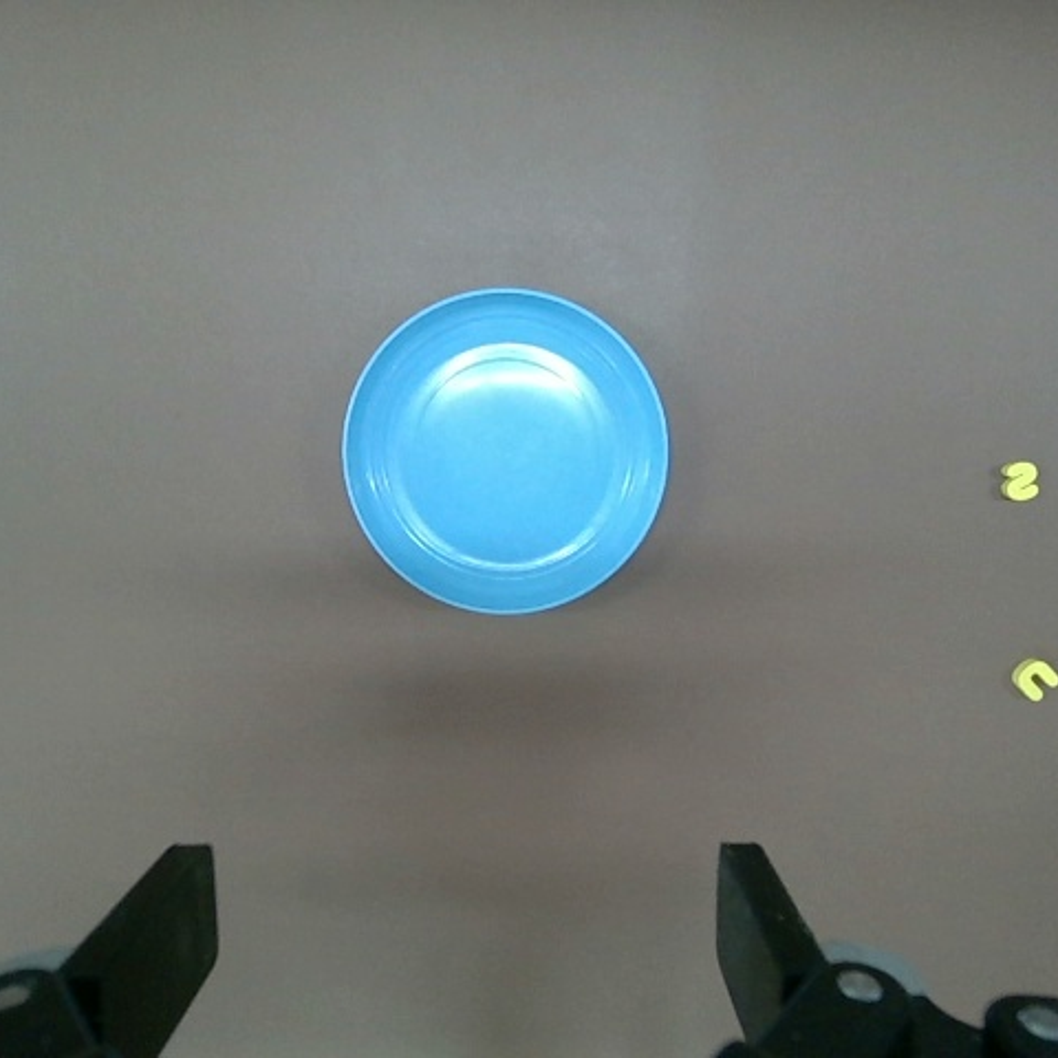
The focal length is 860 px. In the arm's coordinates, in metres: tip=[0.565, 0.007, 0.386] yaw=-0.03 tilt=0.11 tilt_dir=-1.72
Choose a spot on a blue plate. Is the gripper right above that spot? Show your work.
Blue plate: at (503, 424)
Going straight down, the gripper lands at: (513, 518)
Offset right in the image ≈ -0.005 m
Offset up in the image ≈ 0.059 m
Image right, in the arm's axes = (cos(yaw), sin(yaw)) = (cos(-0.03), sin(-0.03)) = (1.000, -0.030)
Image up, in the arm's axes = (-sin(yaw), cos(yaw)) = (0.030, 1.000)
Move = offset right * image right + offset up * image up = -0.005 * (1.000, -0.030) + 0.059 * (0.030, 1.000) = (-0.003, 0.059) m
Goal = tip + move = (0.565, 0.007) + (-0.003, 0.059) = (0.562, 0.066) m
Distance to move = sqrt((-0.003)^2 + 0.059^2) = 0.059 m
Lined up (within 0.02 m)? 0.059 >= 0.02, so no
